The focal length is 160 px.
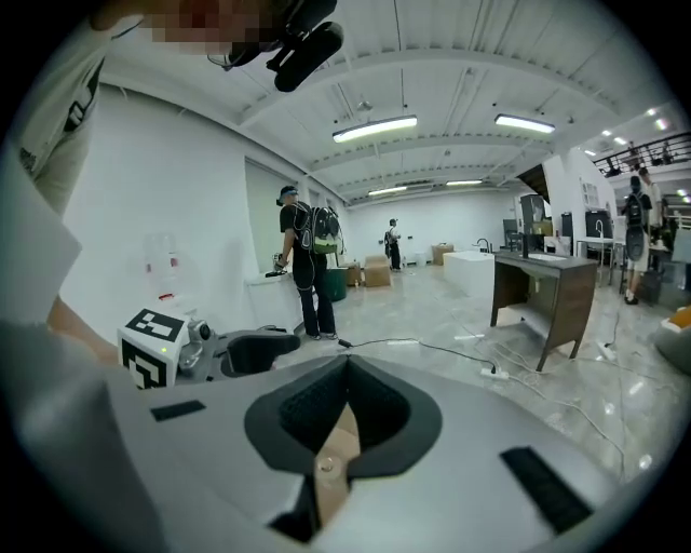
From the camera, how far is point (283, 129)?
1885 mm

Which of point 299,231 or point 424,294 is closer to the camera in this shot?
point 299,231

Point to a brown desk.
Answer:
(546, 286)

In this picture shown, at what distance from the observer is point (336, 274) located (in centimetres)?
311.2

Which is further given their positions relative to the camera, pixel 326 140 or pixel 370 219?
pixel 370 219

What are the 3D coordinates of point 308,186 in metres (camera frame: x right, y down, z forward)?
(-0.921, -2.087, 3.481)

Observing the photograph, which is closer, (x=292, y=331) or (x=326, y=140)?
(x=292, y=331)

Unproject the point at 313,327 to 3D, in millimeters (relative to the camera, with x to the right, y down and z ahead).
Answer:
(-386, 592, 1783)

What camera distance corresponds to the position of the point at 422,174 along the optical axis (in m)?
4.116

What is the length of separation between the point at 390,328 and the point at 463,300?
4.347 feet

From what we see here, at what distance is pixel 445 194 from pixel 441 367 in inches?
214.27

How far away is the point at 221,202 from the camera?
151.0 cm

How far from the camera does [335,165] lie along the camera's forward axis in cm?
309.7

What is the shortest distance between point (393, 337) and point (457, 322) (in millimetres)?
792

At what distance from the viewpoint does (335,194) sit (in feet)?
16.023

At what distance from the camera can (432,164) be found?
3676 millimetres

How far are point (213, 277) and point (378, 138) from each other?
3445 mm

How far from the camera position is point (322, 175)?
375.8 cm
